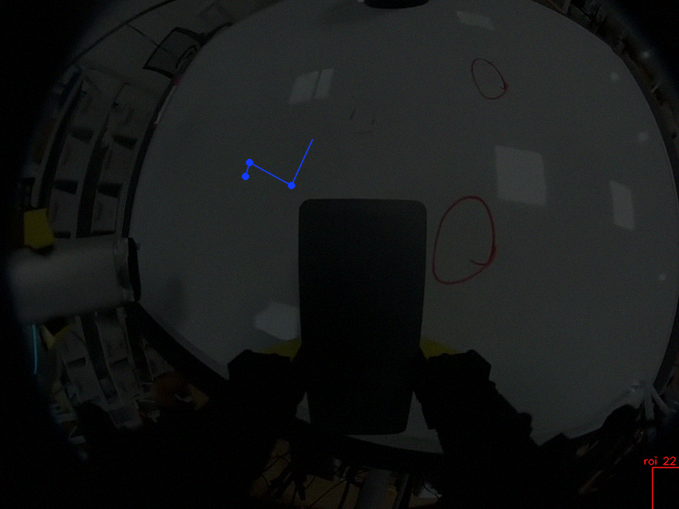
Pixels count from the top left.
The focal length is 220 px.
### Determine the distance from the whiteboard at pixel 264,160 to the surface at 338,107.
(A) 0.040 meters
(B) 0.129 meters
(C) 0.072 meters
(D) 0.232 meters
(C) 0.072 meters

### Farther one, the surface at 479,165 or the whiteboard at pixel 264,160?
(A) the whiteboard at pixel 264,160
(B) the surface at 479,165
(A) the whiteboard at pixel 264,160

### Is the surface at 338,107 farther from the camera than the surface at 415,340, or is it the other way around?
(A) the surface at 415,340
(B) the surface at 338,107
(B) the surface at 338,107

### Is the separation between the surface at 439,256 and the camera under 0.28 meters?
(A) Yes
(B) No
(A) Yes

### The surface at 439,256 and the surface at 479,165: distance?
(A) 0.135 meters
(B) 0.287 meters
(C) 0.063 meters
(C) 0.063 meters

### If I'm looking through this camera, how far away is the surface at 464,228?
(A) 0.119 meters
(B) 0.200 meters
(A) 0.119 meters

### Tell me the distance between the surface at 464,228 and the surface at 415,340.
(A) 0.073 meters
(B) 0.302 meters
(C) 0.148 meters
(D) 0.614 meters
(A) 0.073 meters

